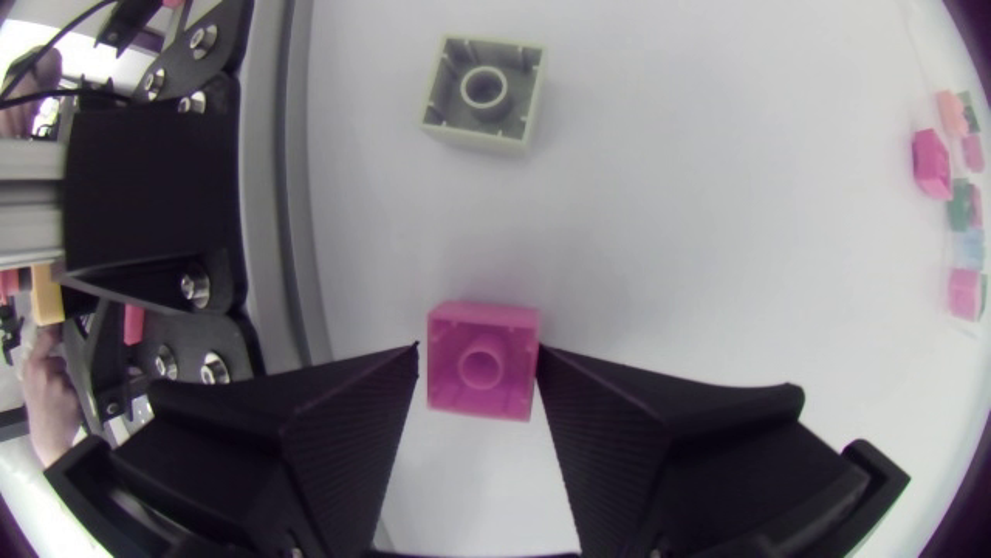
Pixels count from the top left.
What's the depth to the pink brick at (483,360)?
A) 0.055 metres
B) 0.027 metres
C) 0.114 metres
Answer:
C) 0.114 metres
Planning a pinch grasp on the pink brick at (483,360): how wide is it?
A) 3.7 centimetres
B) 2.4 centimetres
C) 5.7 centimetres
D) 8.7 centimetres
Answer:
A) 3.7 centimetres
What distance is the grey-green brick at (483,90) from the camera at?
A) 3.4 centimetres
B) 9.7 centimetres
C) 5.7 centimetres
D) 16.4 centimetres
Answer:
B) 9.7 centimetres
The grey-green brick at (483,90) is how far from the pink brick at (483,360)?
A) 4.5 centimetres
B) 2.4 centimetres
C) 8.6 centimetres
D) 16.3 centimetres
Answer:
C) 8.6 centimetres
